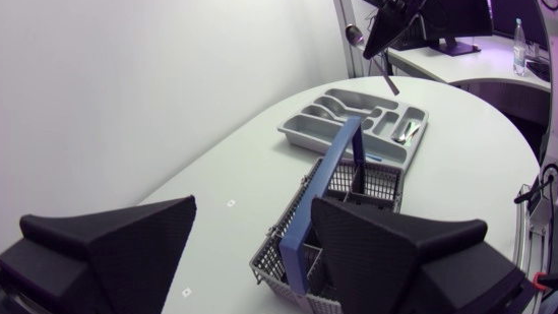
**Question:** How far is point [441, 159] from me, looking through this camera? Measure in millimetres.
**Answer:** Close to 453 millimetres.

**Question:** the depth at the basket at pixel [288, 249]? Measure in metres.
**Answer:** Depth: 0.175 metres.

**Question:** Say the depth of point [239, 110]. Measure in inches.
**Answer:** 32.3 inches or so.

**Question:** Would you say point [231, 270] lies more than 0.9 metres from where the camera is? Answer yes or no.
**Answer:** No

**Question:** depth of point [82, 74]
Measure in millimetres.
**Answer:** 402 millimetres from the camera.

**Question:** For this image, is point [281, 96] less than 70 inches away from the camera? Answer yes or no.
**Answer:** Yes

